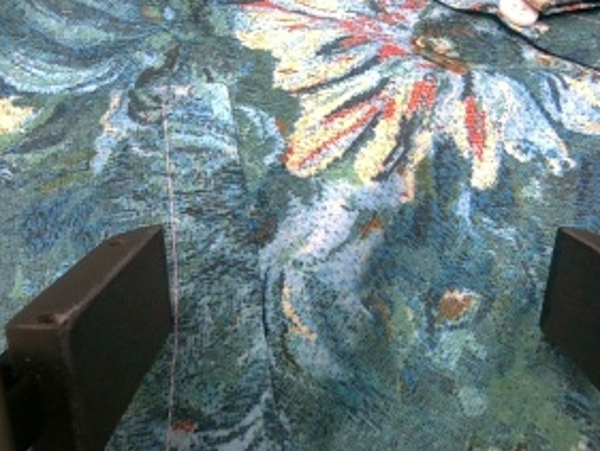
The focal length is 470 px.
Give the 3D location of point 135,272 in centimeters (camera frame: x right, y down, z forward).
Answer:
(-2.7, 0.8, 7.7)

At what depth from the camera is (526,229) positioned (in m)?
0.097

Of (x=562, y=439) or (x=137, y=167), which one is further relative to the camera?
(x=137, y=167)

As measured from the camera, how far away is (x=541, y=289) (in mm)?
94

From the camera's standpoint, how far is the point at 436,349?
86mm

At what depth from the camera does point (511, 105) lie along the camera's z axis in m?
0.111

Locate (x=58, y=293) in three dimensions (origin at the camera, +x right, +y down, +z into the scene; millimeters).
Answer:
(-35, 10, 68)

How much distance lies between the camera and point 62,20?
5.66 inches

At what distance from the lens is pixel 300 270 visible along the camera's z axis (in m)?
0.092

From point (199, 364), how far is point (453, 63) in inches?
3.90

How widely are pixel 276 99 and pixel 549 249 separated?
2.85 inches

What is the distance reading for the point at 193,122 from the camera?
0.114 m

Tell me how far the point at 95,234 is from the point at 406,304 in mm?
66

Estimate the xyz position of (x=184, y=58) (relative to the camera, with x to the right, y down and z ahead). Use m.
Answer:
(-0.032, -0.047, 0.132)

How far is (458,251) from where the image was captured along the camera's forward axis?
0.314ft

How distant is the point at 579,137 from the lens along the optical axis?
10.8 centimetres

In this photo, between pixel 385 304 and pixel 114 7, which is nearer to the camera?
pixel 385 304

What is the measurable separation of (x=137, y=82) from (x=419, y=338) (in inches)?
3.84

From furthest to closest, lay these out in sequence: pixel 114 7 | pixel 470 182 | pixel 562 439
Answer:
pixel 114 7
pixel 470 182
pixel 562 439

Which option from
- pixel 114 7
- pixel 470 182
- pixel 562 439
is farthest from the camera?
pixel 114 7

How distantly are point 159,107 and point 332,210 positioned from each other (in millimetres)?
54

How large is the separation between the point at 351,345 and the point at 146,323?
0.037 metres

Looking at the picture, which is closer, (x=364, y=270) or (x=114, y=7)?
(x=364, y=270)
